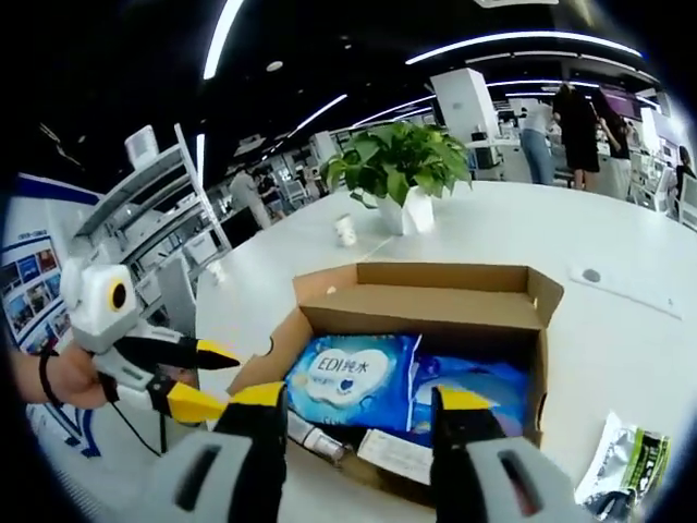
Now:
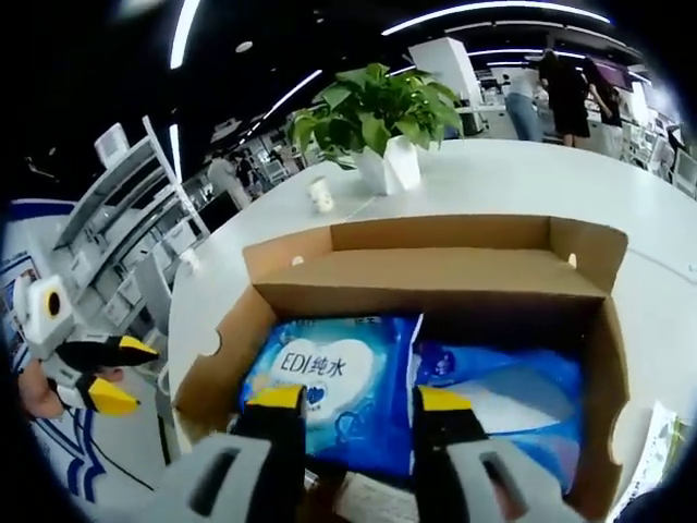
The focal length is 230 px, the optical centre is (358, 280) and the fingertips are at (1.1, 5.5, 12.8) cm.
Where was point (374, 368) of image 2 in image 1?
[388, 368]
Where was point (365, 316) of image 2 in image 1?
[383, 334]
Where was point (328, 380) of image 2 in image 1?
[356, 375]
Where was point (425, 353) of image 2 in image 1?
[421, 360]
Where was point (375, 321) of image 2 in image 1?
[390, 338]
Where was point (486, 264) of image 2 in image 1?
[470, 303]
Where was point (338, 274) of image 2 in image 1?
[365, 304]
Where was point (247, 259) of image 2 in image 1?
[295, 286]
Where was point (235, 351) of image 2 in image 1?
[281, 354]
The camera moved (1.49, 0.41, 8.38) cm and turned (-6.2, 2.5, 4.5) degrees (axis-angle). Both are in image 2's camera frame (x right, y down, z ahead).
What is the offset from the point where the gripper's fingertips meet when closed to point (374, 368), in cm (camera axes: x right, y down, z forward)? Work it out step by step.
Same point in image 1: (388, 368)
Lens distortion: too large to triangulate
Estimated depth ≈ 13.5 cm
Right of the camera ≈ 1.0 cm
Down from the camera ≈ 5.4 cm
From the fingertips = (right, down, depth) − fingertips = (1.0, 5.4, 13.5) − (1.1, 5.5, 12.8) = (-0.1, -0.1, 0.7) cm
Is that point where the fingertips would close? maybe
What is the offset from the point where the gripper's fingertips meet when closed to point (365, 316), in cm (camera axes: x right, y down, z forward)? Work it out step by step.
Same point in image 1: (383, 334)
Lens distortion: small
Without the rotation = (383, 334) rotated by (6.2, -2.5, -4.5) degrees = (376, 306)
Disparity in x = 376 − 365 = 11 px
Pixels from centre = 376 − 358 = 18 px
Depth = (focal length × move right − pixels from centre × move ahead) / disparity = (230 × 1.49 − 18 × 8.38) / 11 = (342.7 − 150.84) / 11 = 191.86 / 11 = 17.4 cm
Right of the camera = (x − centre x) × depth / focal length = (365 − 358) × 17.4 / 230 = 0.5 cm
Down from the camera = (y − centre y) × depth / focal length = (316 − 280) × 17.4 / 230 = 2.7 cm
From the fingertips = (right, down, depth) − fingertips = (0.5, 2.7, 17.4) − (1.1, 5.5, 12.8) = (-0.6, -2.8, 4.6) cm
Is that point where the fingertips would close? no
